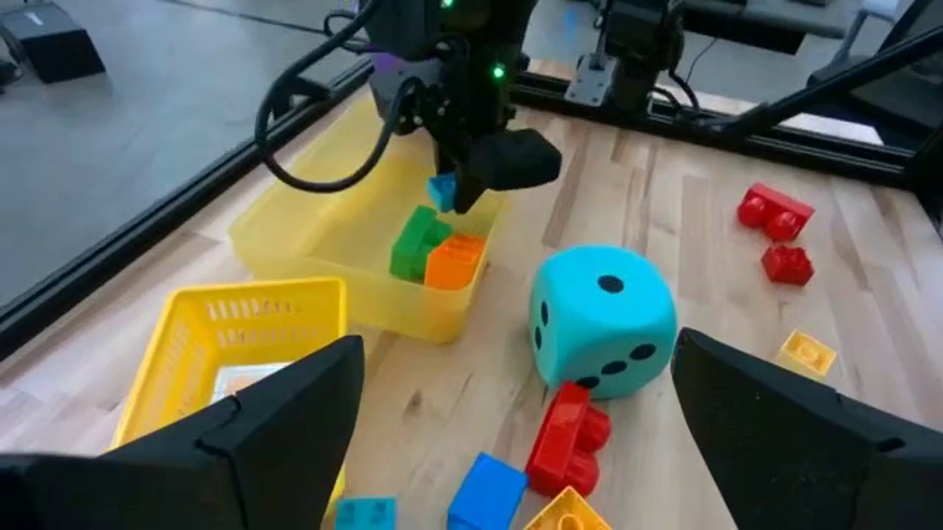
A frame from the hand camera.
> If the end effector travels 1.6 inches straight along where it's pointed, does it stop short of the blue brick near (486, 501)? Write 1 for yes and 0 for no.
1
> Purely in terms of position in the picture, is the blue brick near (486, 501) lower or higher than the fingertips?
lower
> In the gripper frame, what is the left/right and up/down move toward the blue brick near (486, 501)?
0.2 inches to the left and 5.8 inches down
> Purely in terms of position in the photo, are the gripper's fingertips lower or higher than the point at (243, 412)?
higher
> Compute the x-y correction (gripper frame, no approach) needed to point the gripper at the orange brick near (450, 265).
1.1 inches to the left and 2.3 inches down
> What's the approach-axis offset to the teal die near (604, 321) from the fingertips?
roughly 6.4 inches
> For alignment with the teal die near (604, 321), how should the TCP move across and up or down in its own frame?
2.6 inches to the right and 2.8 inches down
